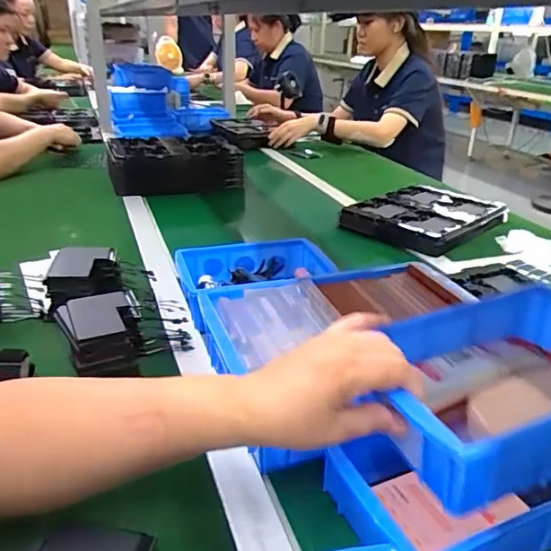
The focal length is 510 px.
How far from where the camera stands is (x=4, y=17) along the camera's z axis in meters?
1.957

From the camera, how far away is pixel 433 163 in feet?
6.242

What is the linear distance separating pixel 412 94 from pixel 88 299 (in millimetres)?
1411

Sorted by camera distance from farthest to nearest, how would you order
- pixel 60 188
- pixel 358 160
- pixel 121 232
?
pixel 358 160, pixel 60 188, pixel 121 232

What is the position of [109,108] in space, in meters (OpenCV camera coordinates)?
(-0.610, -0.617, 1.880)

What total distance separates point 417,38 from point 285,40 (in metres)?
1.081

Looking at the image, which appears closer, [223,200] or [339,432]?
[339,432]

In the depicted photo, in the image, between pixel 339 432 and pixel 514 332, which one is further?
pixel 514 332

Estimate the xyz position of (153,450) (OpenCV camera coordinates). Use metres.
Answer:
(-0.078, 0.113, 0.329)

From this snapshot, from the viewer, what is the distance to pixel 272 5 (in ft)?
4.380

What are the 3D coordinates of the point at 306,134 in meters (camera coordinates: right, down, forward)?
(0.101, -0.460, 1.660)

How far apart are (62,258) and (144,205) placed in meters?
0.474

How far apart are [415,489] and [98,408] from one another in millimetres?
257

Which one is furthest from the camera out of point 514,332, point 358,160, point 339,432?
point 358,160

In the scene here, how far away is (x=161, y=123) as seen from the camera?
1.694 m

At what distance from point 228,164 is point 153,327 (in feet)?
2.334

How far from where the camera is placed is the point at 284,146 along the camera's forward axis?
164.4cm

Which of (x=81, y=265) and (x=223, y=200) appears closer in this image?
(x=81, y=265)

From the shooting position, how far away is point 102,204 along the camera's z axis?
1.050 metres

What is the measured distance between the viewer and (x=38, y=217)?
1011mm

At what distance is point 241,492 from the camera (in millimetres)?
413

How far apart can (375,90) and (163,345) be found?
1504 millimetres

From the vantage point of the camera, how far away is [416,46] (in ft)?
5.729
